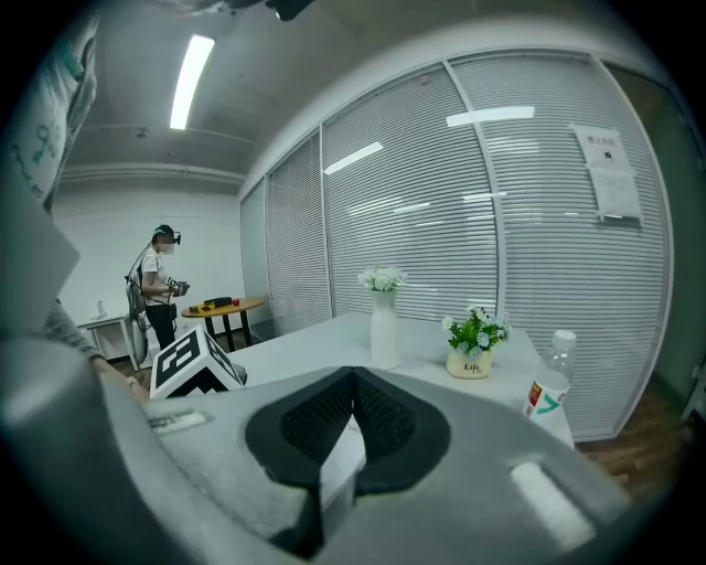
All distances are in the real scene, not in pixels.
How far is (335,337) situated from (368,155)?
1.164m

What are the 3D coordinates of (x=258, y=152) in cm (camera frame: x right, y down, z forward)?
(-152.2, -206.9, 202.5)

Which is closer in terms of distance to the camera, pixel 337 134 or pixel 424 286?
pixel 424 286

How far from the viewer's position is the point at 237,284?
8.623 ft

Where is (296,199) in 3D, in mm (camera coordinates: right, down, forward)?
(-576, -829, 1491)

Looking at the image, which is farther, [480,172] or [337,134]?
[337,134]

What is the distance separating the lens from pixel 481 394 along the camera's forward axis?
0.294 m

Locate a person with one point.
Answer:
(163, 287)

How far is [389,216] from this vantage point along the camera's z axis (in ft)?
3.129

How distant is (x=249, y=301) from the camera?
5.944 feet

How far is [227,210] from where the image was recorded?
98.35 inches

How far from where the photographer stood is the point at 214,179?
209.7cm

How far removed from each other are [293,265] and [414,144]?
1412 mm

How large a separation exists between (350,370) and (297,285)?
5.261 ft

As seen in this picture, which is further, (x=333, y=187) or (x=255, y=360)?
(x=333, y=187)

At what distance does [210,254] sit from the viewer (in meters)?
2.292

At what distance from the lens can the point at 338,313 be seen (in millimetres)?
1313

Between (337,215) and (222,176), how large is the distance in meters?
2.685
